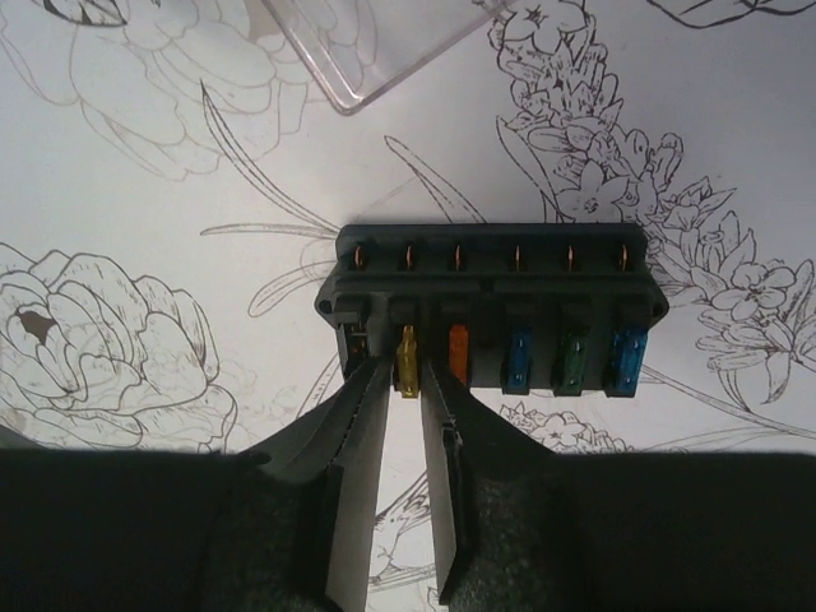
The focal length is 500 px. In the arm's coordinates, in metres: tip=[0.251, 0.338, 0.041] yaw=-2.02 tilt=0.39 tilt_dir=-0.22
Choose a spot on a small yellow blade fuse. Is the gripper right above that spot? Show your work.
Small yellow blade fuse: pixel (406, 351)
Where the gripper would land: (392, 369)
Error right in the picture ≈ 0.004 m
Error up in the picture ≈ 0.008 m
Picture right, in the arm's axes = (cos(yaw), sin(yaw)) = (cos(-2.02), sin(-2.02)) = (-0.434, -0.901)
Picture up, in the arm's axes = (-sin(yaw), cos(yaw)) = (0.901, -0.434)
Move = error right × picture right + error up × picture up = 0.004 × (-0.434, -0.901) + 0.008 × (0.901, -0.434) = (0.005, -0.007) m
Target = tip + move = (0.251, 0.338) + (0.005, -0.007) = (0.256, 0.331) m
Distance to move = √(0.005² + (-0.007)²) = 0.009 m
Lined up (within 0.02 m)? 0.009 < 0.02, so yes
